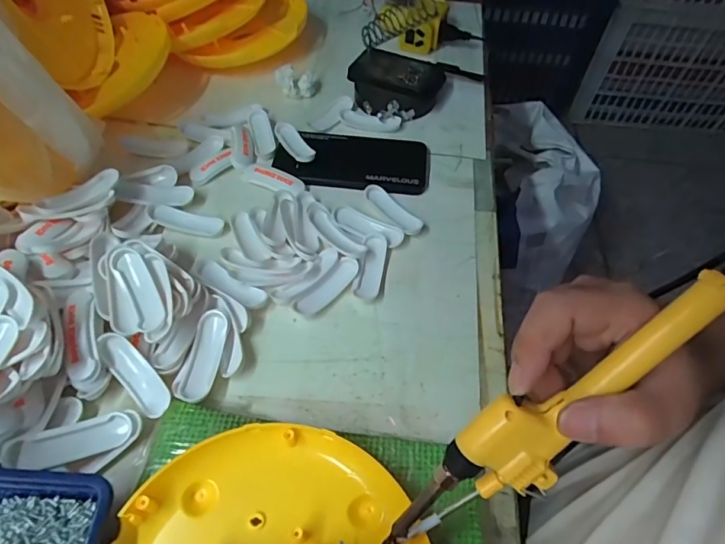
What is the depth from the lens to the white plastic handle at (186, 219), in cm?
43.3
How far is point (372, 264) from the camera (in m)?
0.408
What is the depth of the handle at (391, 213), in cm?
44.7
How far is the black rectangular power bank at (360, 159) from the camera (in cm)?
49.1
